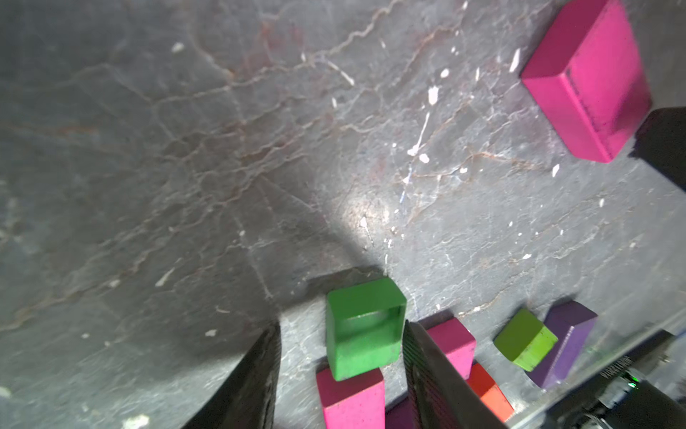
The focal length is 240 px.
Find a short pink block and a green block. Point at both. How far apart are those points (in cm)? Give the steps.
Short pink block: at (353, 398), depth ≈ 10.3 cm
Green block: at (365, 309), depth ≈ 9.1 cm
Offset across the image ≈ 4.1 cm
Depth offset = 10.3 − 9.1 = 1.2 cm
Total distance = √(offset across the image² + depth offset²) = √(4.1² + 1.2²) = 4.3 cm
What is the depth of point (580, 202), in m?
0.138
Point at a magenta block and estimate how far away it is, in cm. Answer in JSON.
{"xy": [451, 335], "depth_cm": 12.3}
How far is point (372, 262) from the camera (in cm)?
10.0
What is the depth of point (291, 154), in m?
0.074
